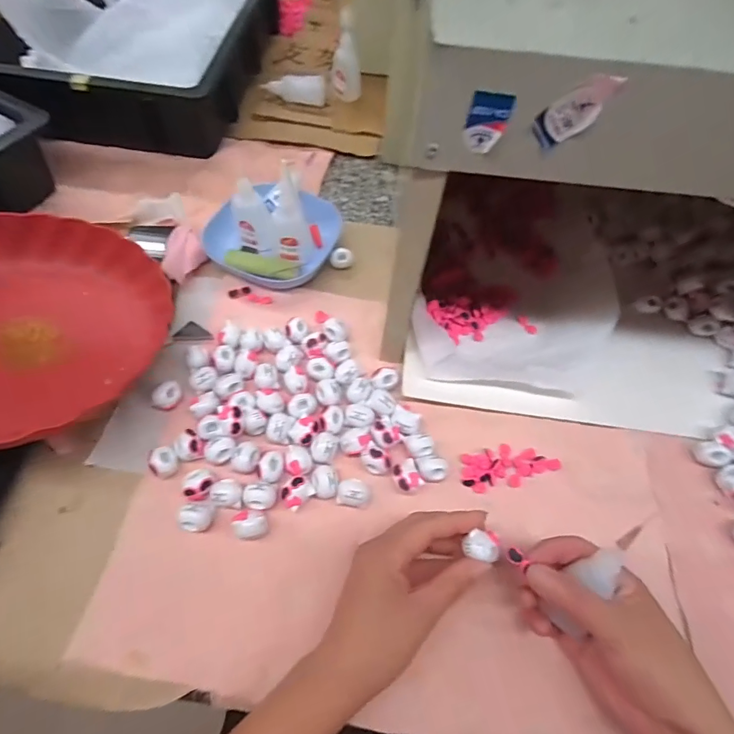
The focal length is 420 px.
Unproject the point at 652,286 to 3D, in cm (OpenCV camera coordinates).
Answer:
(31.0, -8.7, 46.0)

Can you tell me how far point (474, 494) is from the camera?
36.4 cm

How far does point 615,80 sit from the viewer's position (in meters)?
0.189

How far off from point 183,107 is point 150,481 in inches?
17.42

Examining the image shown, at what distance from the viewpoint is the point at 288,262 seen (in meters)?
0.468

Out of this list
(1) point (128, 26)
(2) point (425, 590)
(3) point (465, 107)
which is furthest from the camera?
(1) point (128, 26)

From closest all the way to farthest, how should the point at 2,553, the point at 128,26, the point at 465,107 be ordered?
the point at 465,107
the point at 2,553
the point at 128,26

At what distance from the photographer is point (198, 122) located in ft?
1.725

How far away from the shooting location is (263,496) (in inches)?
13.10

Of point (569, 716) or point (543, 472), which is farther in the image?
point (543, 472)

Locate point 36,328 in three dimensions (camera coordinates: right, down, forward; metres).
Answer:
(-0.308, -0.036, 0.391)

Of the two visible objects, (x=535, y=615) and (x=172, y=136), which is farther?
(x=172, y=136)

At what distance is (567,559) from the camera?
0.292 m

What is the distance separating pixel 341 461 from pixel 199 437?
0.401ft

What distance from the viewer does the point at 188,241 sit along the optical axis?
0.458 meters

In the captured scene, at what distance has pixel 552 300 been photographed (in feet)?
1.429

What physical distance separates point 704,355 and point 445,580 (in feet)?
1.186

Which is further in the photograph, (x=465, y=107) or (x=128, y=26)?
(x=128, y=26)

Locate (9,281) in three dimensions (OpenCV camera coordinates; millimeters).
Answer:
(-342, -81, 402)

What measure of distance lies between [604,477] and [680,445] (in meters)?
0.084

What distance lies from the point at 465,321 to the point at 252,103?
0.481 m

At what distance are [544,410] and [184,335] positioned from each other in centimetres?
35.3

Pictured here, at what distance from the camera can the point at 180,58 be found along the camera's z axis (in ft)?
2.070
